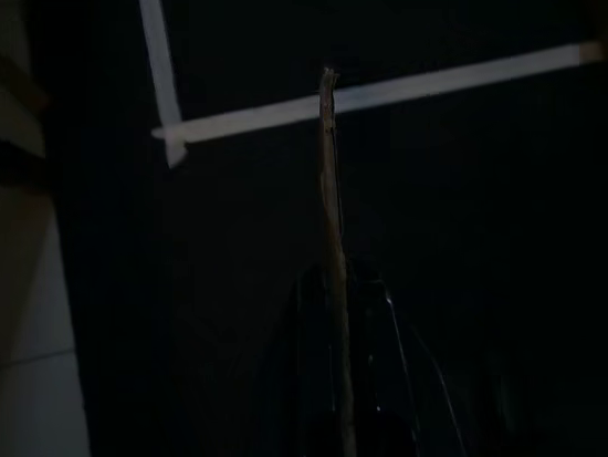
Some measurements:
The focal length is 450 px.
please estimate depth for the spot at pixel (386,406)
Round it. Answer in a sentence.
It's 7 cm away.
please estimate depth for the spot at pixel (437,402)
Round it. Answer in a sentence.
It's 7 cm away.
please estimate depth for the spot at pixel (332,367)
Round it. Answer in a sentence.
It's 7 cm away.
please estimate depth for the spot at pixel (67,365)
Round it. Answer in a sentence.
It's 65 cm away.
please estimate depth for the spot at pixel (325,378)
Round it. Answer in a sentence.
It's 7 cm away.
